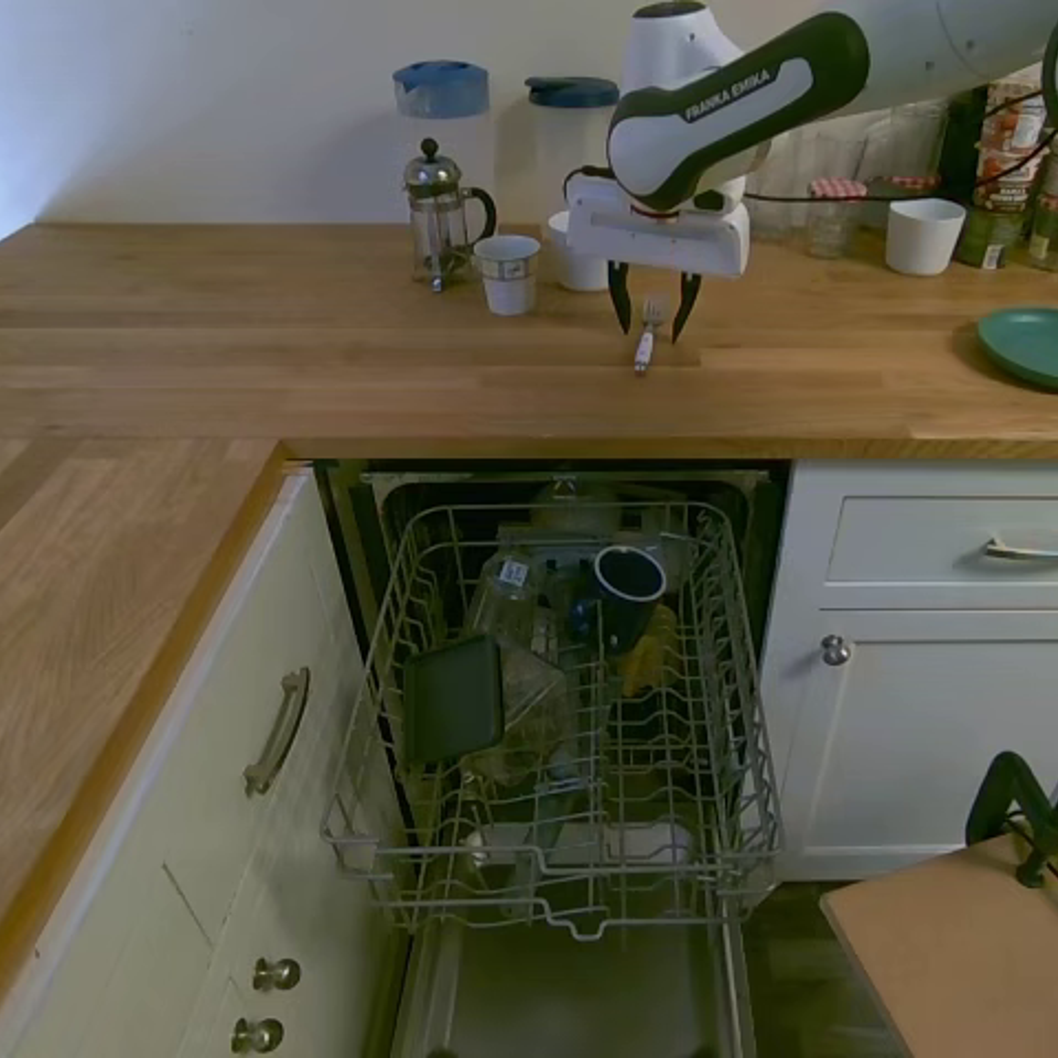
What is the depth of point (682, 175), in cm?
72.0
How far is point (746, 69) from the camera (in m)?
0.639
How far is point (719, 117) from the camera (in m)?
0.671
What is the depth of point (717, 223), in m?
0.889
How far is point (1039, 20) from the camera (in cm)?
53.2
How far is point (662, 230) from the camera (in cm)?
92.6
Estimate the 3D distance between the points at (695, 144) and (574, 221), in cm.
27.5
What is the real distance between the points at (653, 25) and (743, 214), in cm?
20.7
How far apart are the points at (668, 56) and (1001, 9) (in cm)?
32.4
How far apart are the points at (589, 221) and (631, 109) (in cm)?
22.4
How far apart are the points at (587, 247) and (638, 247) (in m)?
0.059
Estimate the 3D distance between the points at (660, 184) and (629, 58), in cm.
15.8
